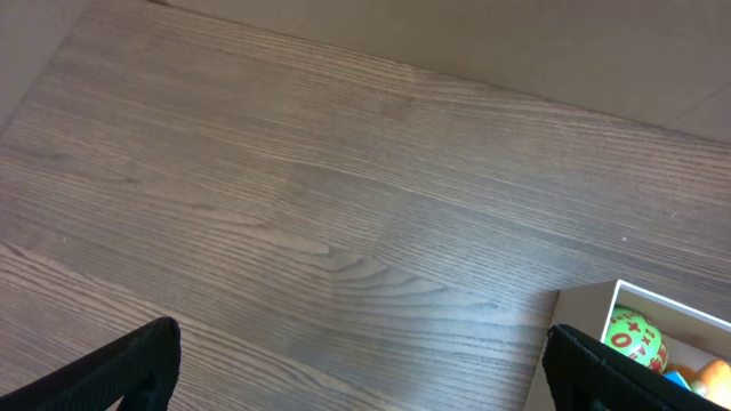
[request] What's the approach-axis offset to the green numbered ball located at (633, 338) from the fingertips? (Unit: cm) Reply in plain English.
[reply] 15.7 cm more.
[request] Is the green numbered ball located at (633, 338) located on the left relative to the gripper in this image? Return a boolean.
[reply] false
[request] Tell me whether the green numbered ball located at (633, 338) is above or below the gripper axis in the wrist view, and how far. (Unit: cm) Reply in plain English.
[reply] Move 16.2 cm down.
